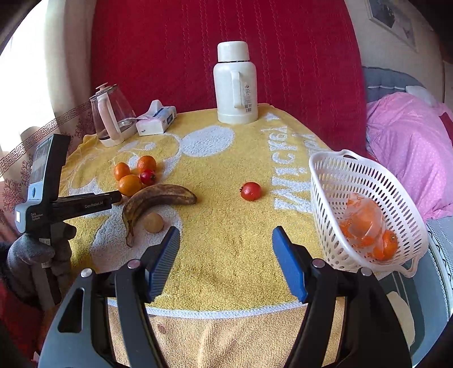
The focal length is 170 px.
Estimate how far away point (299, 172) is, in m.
0.28
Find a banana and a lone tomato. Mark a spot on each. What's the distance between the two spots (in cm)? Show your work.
Banana: at (154, 198), depth ≈ 24.3 cm
Lone tomato: at (250, 191), depth ≈ 23.7 cm
Offset in the image plane ≈ 14.0 cm
Depth offset = 24.3 - 23.7 = 0.6 cm
Distance = √(offset in the image plane² + depth offset²) = √(14.0² + 0.6²) = 14.0 cm
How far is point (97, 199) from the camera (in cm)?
17.4
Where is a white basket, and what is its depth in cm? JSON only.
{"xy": [334, 175], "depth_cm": 20.6}
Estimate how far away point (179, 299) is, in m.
0.14
